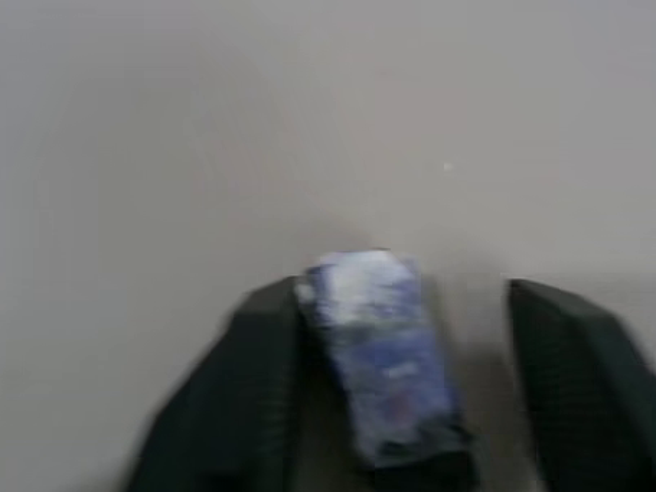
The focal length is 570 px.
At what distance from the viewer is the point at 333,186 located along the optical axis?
0.364ft

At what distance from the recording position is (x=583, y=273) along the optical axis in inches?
3.97

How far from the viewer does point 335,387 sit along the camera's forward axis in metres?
0.100

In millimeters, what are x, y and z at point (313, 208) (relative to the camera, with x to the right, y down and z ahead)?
(-3, -7, 110)

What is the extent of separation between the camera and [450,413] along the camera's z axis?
82mm

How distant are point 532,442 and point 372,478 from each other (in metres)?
0.027

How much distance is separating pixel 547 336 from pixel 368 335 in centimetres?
2.7

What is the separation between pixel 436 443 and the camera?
82 mm

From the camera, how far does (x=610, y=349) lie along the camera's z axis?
0.232 ft

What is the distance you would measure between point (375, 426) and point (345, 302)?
1.9 centimetres

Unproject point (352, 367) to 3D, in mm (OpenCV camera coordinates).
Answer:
(4, 18, 85)

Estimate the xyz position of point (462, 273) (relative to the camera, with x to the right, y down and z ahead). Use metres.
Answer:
(0.025, 0.005, 0.104)

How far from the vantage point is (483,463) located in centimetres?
9.2

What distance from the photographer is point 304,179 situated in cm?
11.2

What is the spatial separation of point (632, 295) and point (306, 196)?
6.3 cm

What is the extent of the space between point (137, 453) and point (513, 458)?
0.194ft

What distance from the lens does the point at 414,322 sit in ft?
0.283
